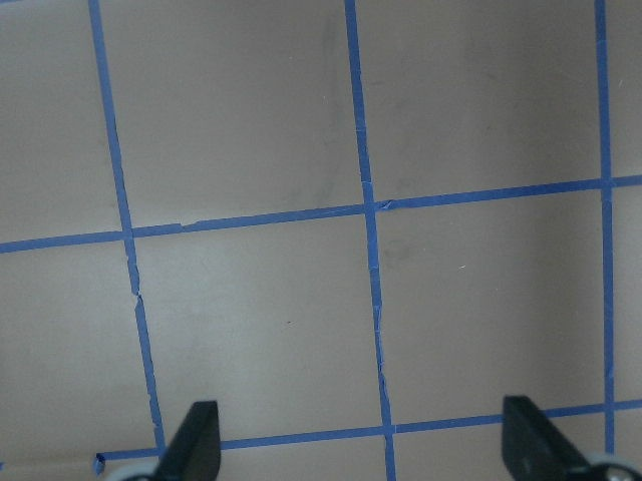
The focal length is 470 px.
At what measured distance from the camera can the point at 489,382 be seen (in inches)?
19.33

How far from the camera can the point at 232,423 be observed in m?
0.50

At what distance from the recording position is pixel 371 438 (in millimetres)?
500

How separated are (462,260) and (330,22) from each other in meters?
0.27

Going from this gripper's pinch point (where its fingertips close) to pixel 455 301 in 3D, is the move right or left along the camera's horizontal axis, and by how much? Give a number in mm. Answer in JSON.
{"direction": "right", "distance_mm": 125}

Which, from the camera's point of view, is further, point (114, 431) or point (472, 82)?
point (114, 431)

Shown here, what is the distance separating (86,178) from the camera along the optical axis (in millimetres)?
462

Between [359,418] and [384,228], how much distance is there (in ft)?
0.67

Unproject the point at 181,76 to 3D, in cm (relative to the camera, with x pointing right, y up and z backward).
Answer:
(-13.6, 16.0, -44.9)

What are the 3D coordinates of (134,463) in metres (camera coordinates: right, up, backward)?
(-0.203, -0.240, -0.503)

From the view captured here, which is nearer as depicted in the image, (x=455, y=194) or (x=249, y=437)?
(x=455, y=194)

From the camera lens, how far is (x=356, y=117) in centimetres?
45.5

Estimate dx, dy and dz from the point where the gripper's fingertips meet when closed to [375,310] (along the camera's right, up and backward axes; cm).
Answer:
(4.3, -1.2, -32.0)

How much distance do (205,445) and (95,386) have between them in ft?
1.40

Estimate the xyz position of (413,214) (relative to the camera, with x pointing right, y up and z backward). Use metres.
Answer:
(0.092, 0.027, -0.467)

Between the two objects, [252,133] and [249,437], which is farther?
[249,437]

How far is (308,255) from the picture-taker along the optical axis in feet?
1.55

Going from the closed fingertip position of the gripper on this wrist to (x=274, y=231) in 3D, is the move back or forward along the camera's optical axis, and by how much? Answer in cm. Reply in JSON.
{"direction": "forward", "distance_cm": 30.9}

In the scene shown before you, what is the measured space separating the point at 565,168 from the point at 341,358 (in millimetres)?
295

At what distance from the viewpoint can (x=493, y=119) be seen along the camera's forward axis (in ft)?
1.49

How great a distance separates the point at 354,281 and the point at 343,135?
0.15m

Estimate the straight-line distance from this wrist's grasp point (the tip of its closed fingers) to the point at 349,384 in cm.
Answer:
34.4

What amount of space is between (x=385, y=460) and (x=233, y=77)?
16.85 inches

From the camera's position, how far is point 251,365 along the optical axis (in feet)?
1.60

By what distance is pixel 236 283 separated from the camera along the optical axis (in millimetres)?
476
